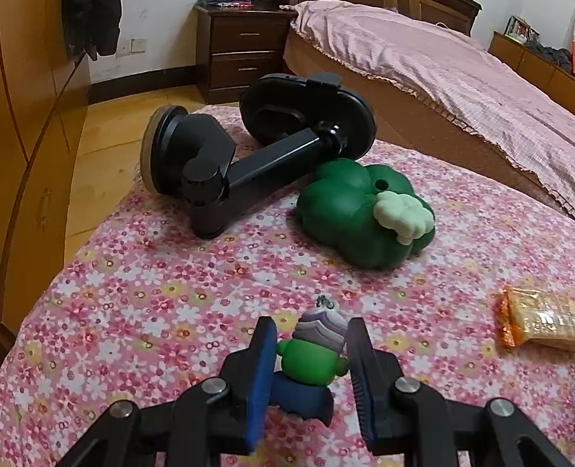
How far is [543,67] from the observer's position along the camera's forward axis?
6.245ft

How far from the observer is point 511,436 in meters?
0.045

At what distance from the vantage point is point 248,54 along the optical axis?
1.384 metres

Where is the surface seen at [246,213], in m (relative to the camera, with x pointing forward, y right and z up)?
(0.203, -0.026, 0.013)

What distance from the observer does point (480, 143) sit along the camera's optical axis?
69.1 centimetres

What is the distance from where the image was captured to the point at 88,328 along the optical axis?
5.22 inches

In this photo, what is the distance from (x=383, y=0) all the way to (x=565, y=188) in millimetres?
1787

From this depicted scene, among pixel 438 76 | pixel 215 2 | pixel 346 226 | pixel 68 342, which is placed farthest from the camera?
pixel 215 2

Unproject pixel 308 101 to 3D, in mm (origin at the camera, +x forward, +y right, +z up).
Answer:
(219, 14, 98)

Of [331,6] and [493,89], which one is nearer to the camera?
[493,89]

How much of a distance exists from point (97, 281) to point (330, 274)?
134mm

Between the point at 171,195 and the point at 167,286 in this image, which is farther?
the point at 171,195

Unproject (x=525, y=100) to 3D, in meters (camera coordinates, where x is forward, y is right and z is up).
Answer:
(1.073, 1.101, 0.651)

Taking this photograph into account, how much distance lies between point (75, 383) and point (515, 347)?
0.812 feet

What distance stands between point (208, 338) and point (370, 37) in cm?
136.8

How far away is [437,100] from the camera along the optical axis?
0.793 m

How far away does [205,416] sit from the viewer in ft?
0.206

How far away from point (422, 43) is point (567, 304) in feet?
5.319

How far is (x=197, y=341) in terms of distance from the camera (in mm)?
139

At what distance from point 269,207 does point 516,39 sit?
3613 mm

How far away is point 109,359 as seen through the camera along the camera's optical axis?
0.124 meters

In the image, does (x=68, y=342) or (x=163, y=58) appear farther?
(x=163, y=58)

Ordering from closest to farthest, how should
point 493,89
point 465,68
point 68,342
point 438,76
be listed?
1. point 68,342
2. point 438,76
3. point 493,89
4. point 465,68
